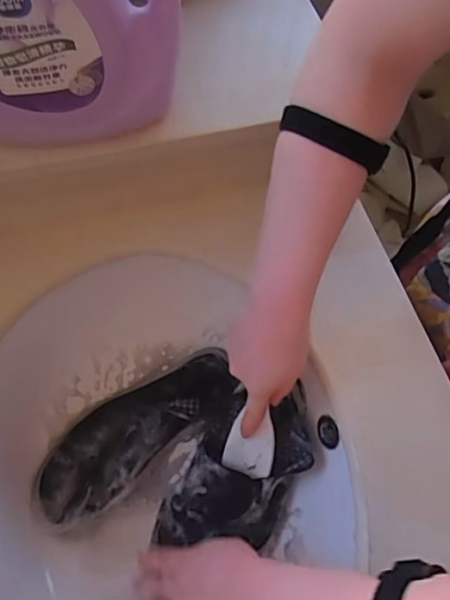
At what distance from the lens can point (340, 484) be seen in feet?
1.677

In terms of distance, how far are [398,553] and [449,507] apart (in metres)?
0.057

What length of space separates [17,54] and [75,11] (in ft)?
0.188

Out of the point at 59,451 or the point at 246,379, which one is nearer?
the point at 246,379

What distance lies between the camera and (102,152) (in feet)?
1.488

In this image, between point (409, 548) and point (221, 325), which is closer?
point (409, 548)

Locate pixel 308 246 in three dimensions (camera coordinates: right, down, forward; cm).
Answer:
(6.6, -4.6, 40.4)

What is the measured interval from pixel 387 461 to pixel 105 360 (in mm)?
336

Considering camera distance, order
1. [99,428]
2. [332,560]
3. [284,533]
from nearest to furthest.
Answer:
1. [332,560]
2. [284,533]
3. [99,428]

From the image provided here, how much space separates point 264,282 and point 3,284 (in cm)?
32.5

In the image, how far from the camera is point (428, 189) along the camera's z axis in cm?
148.1

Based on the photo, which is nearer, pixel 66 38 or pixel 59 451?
pixel 66 38

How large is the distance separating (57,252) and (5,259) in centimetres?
5.7

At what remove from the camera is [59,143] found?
43.8 centimetres

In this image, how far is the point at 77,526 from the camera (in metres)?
0.598

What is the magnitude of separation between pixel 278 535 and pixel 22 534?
0.865 ft

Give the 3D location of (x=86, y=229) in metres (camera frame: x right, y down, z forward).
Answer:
(-0.157, -0.082, 0.556)

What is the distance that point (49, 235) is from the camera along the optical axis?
1.809 feet

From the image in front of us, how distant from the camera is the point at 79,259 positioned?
58.0cm

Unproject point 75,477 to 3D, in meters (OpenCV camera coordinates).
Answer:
(-0.168, 0.188, 0.607)

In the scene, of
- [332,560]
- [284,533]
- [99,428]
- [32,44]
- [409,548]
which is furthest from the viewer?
[99,428]

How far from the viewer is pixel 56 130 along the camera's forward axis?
1.385 feet

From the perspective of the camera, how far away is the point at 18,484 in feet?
1.953
